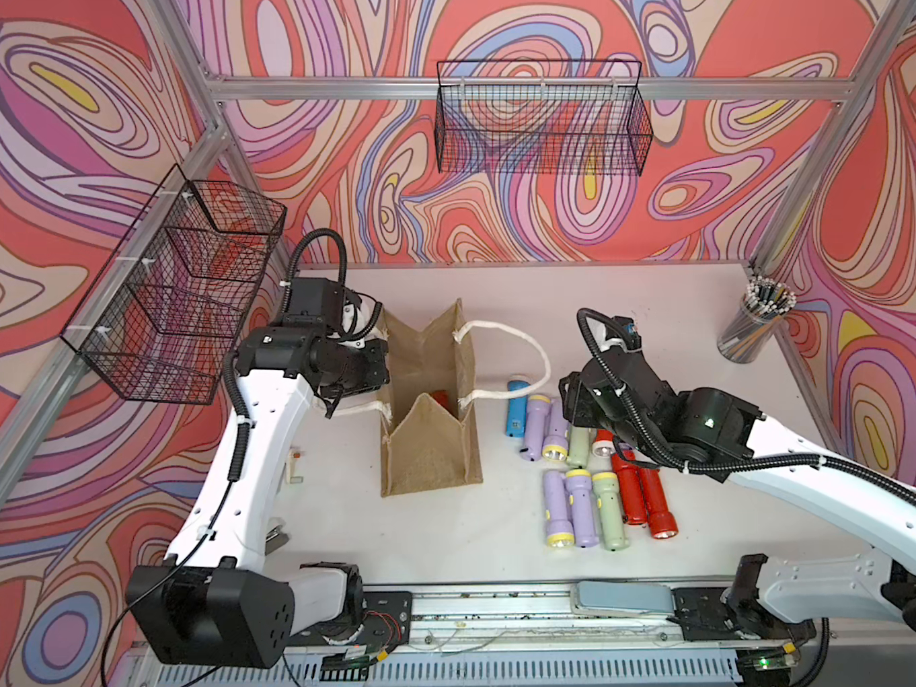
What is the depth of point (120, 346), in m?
0.67
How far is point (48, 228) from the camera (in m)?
0.60
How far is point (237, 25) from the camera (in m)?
0.83
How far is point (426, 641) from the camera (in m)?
0.73
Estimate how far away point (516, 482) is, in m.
0.89
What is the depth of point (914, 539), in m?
0.41
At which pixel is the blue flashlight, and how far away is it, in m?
(516, 420), 0.933 m
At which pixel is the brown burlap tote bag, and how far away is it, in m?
(429, 434), 0.781 m
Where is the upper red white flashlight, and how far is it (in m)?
(600, 458), 0.904 m
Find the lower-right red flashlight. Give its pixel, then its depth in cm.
(663, 525), 81.3 cm
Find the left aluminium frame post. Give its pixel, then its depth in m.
(226, 122), 0.946 m
